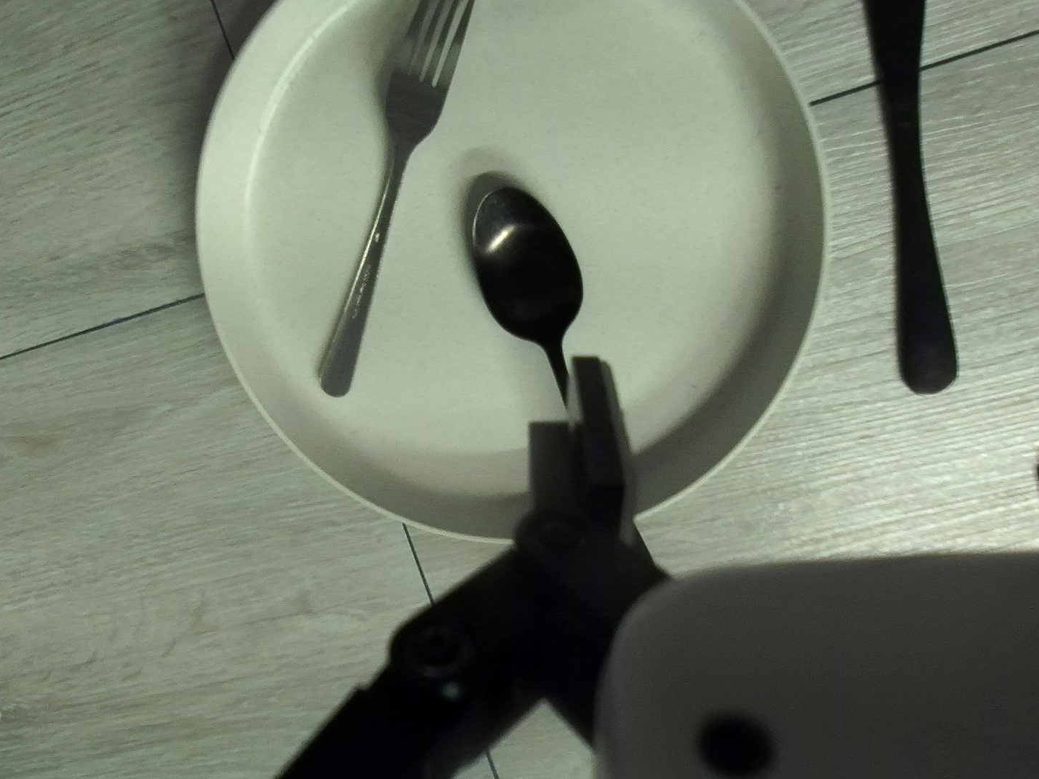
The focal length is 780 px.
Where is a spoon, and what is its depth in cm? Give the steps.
Location: (519, 247)
Opposite edges: (489, 310), (580, 273)
Size in pixels = sqrt((580 - 489)^2 + (310 - 273)^2) = 98 px
True size ≈ 4.1 cm
Depth = focal length * true size / size in pixels = 780 * 4.1 / 98 = 32.6 cm
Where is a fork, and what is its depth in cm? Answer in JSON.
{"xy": [428, 47], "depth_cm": 30.3}
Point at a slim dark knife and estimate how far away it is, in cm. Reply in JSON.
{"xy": [914, 241], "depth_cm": 31.2}
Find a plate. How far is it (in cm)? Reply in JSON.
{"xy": [625, 101], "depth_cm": 30.9}
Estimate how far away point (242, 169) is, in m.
0.32
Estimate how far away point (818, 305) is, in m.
0.30
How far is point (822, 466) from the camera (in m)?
0.34
